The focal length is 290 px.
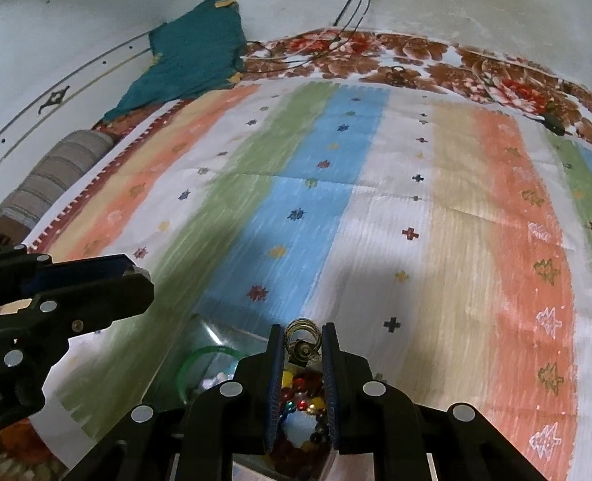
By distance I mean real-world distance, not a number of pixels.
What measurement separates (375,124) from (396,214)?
23.6 cm

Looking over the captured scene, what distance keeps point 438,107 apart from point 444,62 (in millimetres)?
298

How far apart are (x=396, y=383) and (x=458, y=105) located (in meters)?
0.60

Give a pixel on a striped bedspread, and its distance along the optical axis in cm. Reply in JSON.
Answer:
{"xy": [403, 217], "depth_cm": 33.4}

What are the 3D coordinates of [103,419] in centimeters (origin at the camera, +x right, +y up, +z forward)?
(-20.0, -17.5, 20.4)

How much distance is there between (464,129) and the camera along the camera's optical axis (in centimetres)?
46.3

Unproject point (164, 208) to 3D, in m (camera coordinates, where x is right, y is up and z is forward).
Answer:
(-0.202, 0.052, 0.415)

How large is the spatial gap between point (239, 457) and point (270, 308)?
0.15 metres

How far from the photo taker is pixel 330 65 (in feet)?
2.39

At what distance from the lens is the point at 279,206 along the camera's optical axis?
0.38 metres

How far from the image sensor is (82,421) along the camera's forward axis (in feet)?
0.64

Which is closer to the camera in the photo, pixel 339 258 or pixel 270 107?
pixel 339 258

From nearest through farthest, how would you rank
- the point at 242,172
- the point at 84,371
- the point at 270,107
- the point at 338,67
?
the point at 84,371
the point at 242,172
the point at 270,107
the point at 338,67

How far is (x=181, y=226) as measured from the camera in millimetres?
381

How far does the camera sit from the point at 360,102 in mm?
560

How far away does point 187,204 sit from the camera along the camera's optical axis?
41.2 cm

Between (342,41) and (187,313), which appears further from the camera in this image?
(342,41)

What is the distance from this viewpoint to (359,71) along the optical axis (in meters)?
0.69

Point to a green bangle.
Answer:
[194,358]
